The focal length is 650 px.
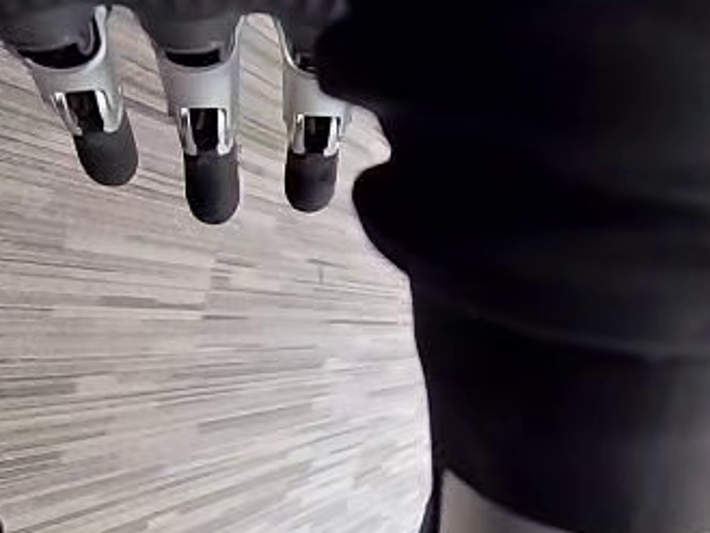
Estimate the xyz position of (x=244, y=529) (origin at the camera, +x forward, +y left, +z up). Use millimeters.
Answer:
(1342, 230, -559)

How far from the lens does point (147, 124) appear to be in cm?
84.6

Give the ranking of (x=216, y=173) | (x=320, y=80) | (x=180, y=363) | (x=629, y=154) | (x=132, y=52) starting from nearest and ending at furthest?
1. (x=629, y=154)
2. (x=320, y=80)
3. (x=216, y=173)
4. (x=132, y=52)
5. (x=180, y=363)

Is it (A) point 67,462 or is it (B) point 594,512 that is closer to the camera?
(B) point 594,512

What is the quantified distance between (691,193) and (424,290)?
0.027 m

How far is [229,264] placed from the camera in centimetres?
106.6

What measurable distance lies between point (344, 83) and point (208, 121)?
8.2 centimetres

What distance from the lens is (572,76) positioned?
5.6cm

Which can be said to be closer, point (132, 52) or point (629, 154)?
point (629, 154)

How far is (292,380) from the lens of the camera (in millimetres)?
1347

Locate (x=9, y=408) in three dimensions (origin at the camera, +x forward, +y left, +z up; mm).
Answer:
(774, 430, -179)

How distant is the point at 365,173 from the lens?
3.27 inches

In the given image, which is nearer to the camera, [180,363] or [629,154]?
[629,154]

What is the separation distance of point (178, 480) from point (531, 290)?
1.151 metres

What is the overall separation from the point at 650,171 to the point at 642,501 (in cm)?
3.1

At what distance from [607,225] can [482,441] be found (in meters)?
0.026

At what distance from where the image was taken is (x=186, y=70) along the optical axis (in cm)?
13.2

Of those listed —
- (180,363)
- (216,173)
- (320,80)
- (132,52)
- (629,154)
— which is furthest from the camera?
(180,363)

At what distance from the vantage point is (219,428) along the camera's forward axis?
1.167 m

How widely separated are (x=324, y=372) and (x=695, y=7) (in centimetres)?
142.9

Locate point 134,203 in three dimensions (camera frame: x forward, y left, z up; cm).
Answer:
(86.1, 29.6, 8.3)

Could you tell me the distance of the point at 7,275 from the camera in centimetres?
72.6

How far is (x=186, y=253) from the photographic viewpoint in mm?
971
